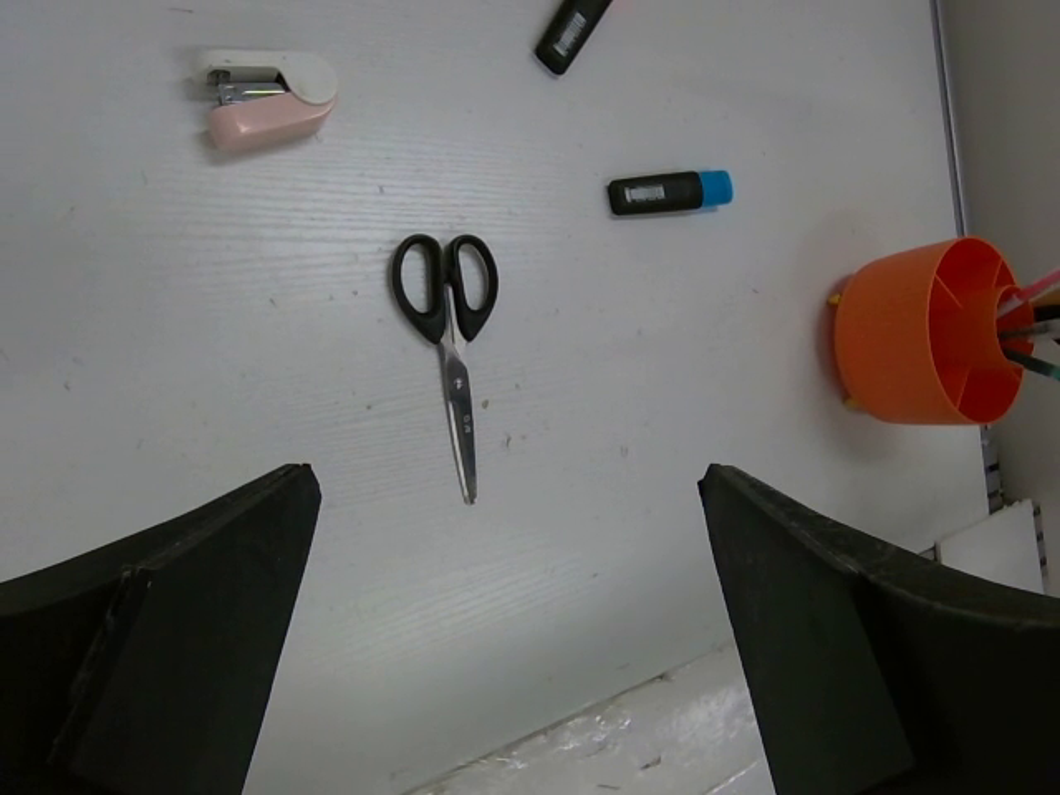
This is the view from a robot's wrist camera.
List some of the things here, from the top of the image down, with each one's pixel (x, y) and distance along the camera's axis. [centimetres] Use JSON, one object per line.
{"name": "black highlighter", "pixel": [558, 58], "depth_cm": 41.1}
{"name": "pink white stapler", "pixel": [267, 98], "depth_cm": 31.0}
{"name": "black highlighter", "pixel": [689, 189], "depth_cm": 45.6}
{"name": "black scissors", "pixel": [449, 323], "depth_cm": 37.6}
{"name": "orange pen holder", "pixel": [916, 330], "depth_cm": 46.9}

